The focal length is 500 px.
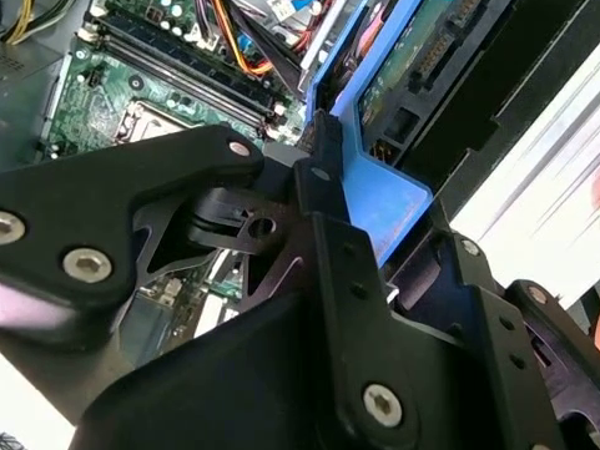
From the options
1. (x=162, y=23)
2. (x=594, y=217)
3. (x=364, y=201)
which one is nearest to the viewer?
(x=364, y=201)

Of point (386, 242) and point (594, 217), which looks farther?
point (594, 217)

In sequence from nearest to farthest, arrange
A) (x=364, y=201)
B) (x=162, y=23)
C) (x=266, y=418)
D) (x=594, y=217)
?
(x=266, y=418), (x=364, y=201), (x=162, y=23), (x=594, y=217)

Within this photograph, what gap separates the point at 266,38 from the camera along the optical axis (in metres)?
0.308

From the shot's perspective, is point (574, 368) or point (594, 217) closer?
point (574, 368)

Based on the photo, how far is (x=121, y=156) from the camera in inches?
3.52

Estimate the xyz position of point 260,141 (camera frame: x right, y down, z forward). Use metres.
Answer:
(-0.032, -0.068, 0.403)

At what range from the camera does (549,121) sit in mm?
396

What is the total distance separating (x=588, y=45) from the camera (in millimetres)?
197

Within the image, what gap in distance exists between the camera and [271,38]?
0.310 m

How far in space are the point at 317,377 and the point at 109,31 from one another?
34.9 centimetres

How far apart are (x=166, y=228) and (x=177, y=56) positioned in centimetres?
28.5

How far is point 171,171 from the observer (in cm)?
9.2

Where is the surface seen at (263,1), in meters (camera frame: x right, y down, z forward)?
(-0.027, -0.165, 0.358)

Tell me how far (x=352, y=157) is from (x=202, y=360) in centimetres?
7.5

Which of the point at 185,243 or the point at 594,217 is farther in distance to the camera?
the point at 594,217

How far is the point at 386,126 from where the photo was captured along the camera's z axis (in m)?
0.143

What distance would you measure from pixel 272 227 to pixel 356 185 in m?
0.028

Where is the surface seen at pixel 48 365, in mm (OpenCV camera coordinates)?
(-32, 18, 66)

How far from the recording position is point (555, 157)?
41.4 cm

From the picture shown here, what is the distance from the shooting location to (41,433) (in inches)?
2.55

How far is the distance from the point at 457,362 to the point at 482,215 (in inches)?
15.40
